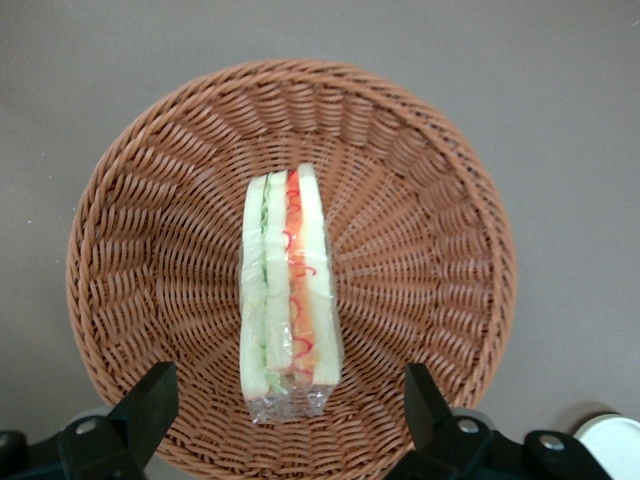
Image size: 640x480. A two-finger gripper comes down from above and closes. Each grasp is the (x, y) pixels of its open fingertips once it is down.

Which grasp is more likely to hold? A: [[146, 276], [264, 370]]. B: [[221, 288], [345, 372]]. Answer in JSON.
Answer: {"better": "B", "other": "finger_hits_object"}

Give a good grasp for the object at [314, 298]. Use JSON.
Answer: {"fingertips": [[221, 301], [354, 287]]}

